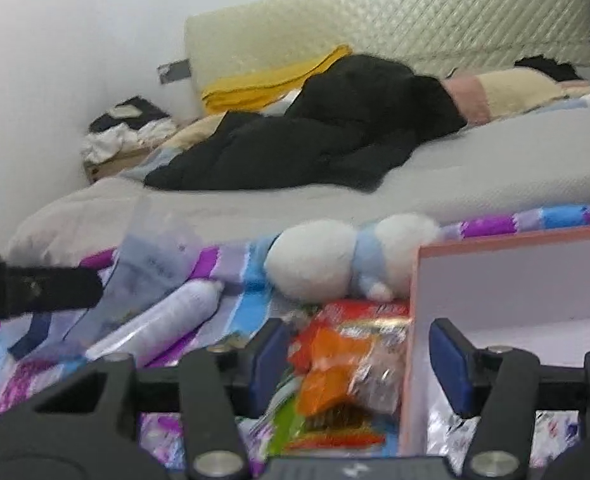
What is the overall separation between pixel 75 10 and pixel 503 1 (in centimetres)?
193.7

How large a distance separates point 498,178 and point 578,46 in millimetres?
1506

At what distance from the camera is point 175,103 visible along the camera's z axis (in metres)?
2.192

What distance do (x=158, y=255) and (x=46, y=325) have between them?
0.199 m

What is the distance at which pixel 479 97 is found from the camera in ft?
3.792

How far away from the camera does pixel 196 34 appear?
6.461ft

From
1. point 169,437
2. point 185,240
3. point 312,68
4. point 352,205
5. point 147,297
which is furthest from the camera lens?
point 312,68

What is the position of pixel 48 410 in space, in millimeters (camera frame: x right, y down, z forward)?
(-46, 31, 74)

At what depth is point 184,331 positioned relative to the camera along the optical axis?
2.028 feet

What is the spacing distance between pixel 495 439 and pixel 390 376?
0.364 meters

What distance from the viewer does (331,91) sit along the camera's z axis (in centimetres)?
101.2

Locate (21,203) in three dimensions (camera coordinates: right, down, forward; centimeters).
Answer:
(-102.2, -11.8, 153.2)

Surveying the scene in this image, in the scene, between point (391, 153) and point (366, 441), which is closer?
point (366, 441)

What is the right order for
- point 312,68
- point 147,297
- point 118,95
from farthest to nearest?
point 118,95
point 312,68
point 147,297

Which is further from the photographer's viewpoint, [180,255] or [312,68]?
[312,68]

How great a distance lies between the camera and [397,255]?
54.1 centimetres

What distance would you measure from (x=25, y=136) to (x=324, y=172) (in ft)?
4.327

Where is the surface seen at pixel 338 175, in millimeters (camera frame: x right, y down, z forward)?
(81, -119, 869)

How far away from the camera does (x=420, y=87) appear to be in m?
0.941

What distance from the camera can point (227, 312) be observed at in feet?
2.135

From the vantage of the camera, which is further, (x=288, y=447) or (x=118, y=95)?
(x=118, y=95)

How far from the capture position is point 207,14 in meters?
1.924

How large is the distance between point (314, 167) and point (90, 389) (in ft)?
2.716
